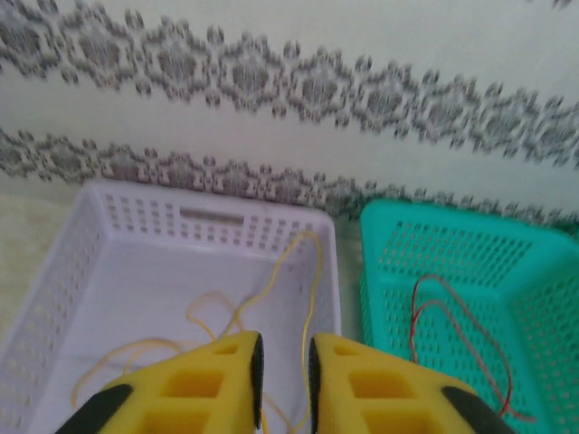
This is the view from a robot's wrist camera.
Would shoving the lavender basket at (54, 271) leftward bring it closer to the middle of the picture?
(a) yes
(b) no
(b) no

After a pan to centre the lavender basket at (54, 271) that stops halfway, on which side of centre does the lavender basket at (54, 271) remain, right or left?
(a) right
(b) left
(b) left

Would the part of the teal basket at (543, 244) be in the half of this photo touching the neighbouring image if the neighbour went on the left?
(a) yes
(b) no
(b) no

